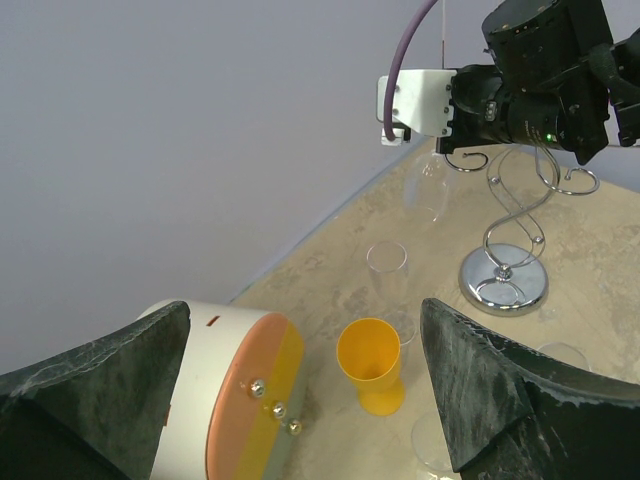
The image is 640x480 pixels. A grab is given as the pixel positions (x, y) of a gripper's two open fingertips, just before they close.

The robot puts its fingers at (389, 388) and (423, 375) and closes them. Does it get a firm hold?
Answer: No

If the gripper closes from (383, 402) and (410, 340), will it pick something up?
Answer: No

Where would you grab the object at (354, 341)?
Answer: [[344, 379], [405, 362]]

